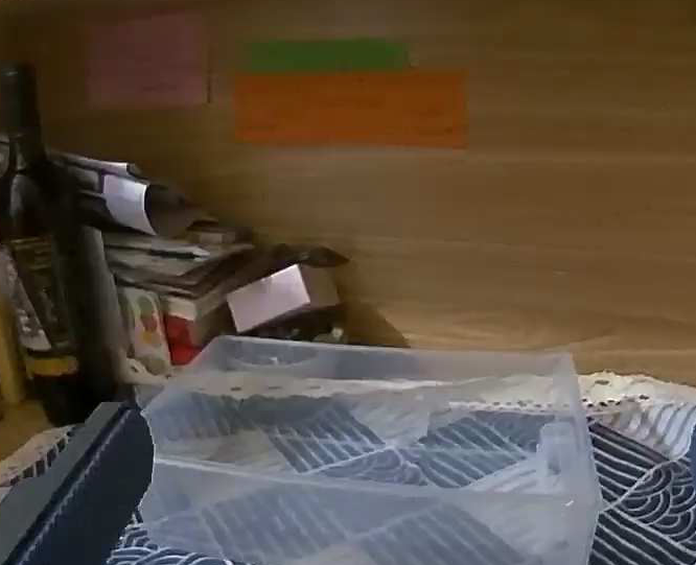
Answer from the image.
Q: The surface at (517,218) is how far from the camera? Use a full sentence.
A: From where the picture was taken, the surface at (517,218) is about 0.500 m away.
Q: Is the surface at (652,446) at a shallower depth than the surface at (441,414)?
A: Yes
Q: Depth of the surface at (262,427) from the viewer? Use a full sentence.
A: Looking through the camera, the surface at (262,427) is about 0.483 m away.
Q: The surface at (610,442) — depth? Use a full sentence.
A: The distance from the camera to the surface at (610,442) comes out to 0.425 m.
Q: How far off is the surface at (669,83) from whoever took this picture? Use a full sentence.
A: Measured from the camera, the surface at (669,83) is 0.422 m away.
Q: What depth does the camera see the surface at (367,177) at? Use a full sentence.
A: The surface at (367,177) lies at roughly 0.532 m from the camera.
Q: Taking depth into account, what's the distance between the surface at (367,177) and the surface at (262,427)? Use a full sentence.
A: Taking depth into account, the surface at (367,177) and the surface at (262,427) are 0.220 m apart.
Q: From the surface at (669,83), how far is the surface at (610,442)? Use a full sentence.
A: A string stretched from the surface at (669,83) to the surface at (610,442) would measure 0.271 m.
